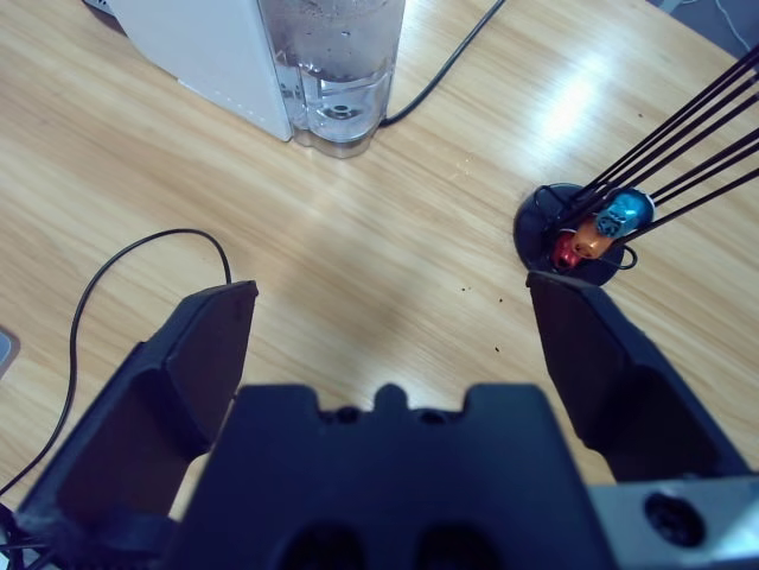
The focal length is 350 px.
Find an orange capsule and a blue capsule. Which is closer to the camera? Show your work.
Orange capsule: at (588, 244), depth ≈ 27.6 cm
Blue capsule: at (629, 213), depth ≈ 24.3 cm
Compare the depths: 24.3 < 27.6
Answer: blue capsule
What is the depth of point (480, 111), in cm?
36.9
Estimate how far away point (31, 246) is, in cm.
29.6
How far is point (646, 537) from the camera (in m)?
0.043
